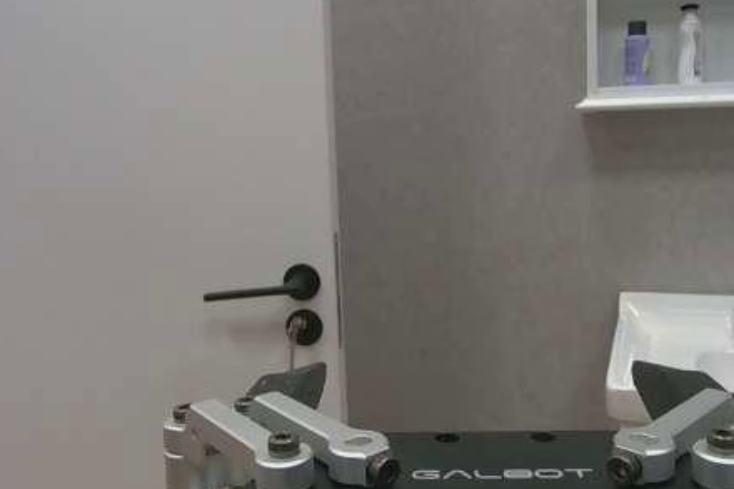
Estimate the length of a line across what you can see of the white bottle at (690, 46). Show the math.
Actual size ≈ 12.4 cm
Endpoints: (690, 4), (690, 84)
Size in pixels = 84 - 4 = 80 px
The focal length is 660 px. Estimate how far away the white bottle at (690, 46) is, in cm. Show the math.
Distance = focal length · actual size / size in pixels = 660 · 12.4 / 80 = 102.3 cm
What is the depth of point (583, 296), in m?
1.222
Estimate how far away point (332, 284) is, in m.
0.760
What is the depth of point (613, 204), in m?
1.187
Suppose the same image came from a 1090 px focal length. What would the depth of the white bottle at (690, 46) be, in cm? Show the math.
Distance = focal length · actual size / size in pixels = 1090 · 12.4 / 80 = 168.9 cm
